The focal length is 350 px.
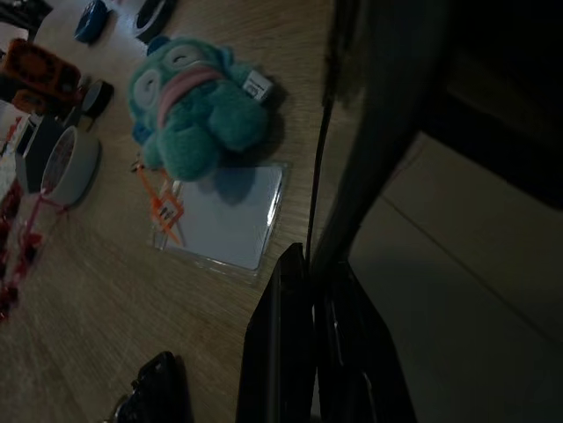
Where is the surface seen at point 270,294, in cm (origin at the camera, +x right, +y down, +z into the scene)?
(-0.3, 1.8, 7.8)

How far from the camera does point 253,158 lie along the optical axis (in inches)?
7.71

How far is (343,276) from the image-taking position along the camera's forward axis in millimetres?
80

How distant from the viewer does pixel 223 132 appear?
184 mm

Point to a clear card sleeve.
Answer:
(221,219)

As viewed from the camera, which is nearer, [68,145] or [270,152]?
[270,152]

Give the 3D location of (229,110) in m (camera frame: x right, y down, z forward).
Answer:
(-0.028, -0.054, 0.184)

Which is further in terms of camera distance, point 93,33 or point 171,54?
point 93,33

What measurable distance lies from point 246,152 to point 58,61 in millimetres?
411

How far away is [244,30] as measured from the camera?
0.805 ft

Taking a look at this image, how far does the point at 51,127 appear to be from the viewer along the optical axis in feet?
1.298

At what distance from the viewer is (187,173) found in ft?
0.608

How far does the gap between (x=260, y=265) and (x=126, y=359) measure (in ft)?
0.396

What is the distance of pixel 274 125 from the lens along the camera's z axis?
19.4 centimetres

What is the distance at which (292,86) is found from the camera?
0.635 ft

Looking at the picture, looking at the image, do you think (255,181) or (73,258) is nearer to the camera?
(255,181)

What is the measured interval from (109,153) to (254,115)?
221 mm

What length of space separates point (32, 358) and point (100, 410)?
14.3 centimetres
